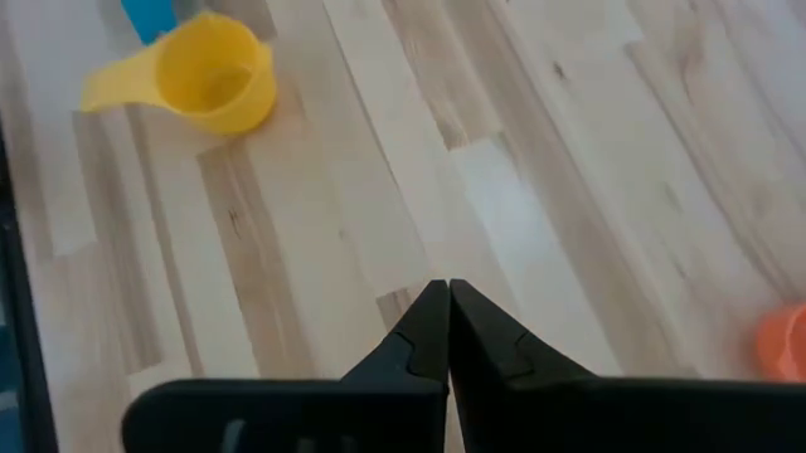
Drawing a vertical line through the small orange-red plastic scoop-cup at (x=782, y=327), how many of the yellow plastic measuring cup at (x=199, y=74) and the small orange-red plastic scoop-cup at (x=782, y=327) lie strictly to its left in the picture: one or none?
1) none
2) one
2
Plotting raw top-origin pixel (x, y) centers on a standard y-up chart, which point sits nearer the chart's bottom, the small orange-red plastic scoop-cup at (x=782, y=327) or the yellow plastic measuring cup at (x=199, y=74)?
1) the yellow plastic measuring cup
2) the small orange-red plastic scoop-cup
1
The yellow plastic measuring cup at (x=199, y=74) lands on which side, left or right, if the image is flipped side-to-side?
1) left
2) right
2
